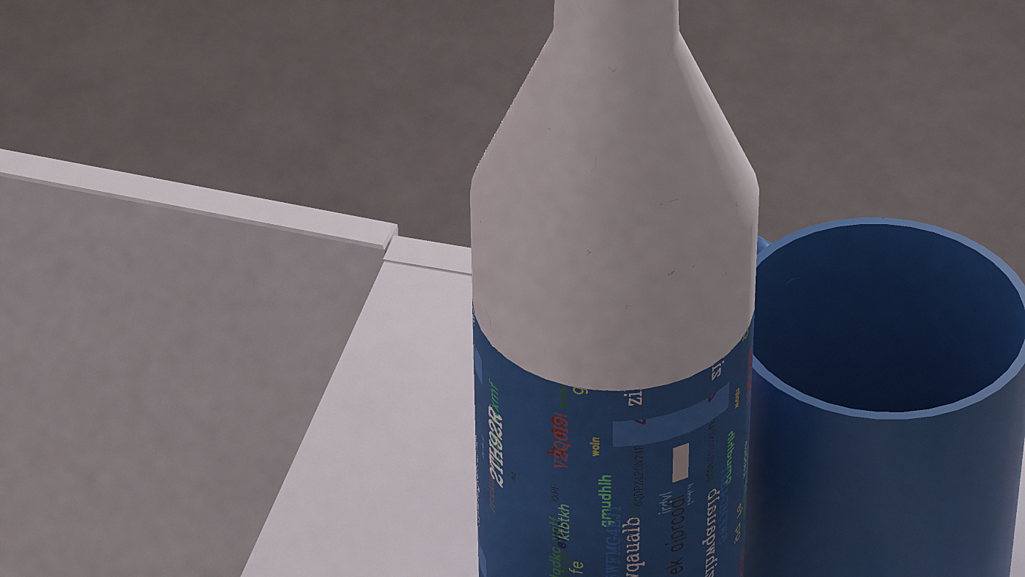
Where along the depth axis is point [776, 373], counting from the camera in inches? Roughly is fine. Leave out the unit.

44

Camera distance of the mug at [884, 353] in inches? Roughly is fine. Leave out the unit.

44

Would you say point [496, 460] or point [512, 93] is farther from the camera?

point [512, 93]

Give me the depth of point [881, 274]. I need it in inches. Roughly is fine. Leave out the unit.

43

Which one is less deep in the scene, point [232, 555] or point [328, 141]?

point [232, 555]

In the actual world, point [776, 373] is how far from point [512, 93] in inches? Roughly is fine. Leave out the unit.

76

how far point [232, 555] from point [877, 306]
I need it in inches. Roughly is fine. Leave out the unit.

13

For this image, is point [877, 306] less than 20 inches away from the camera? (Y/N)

N

